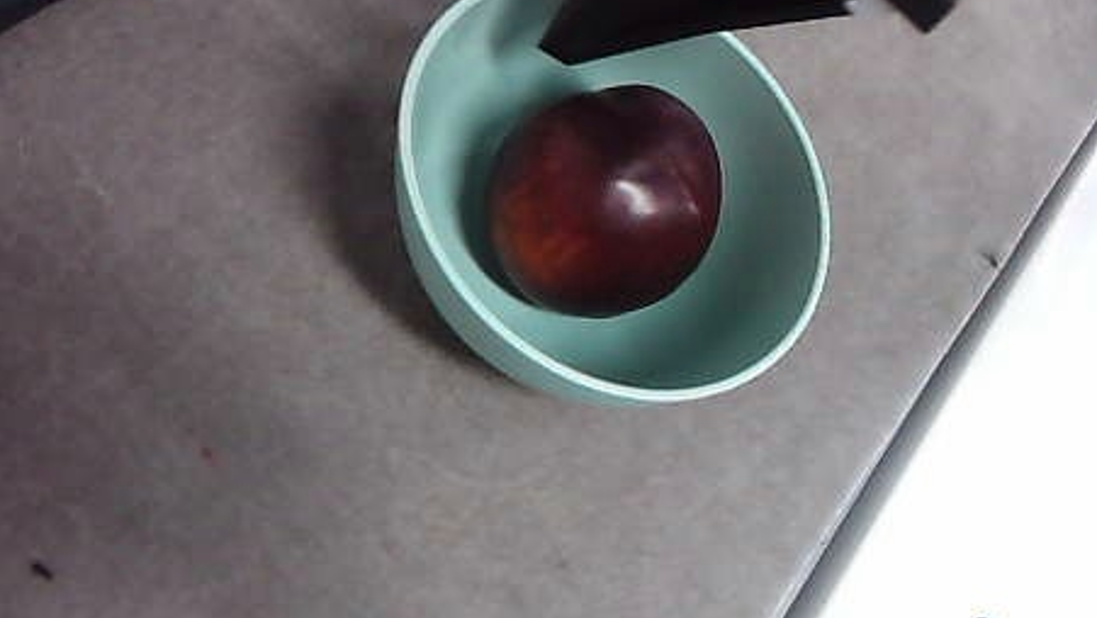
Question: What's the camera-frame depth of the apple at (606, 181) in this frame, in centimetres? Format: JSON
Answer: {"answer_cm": 27.4}

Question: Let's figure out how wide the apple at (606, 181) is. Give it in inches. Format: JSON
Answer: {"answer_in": 2.4}

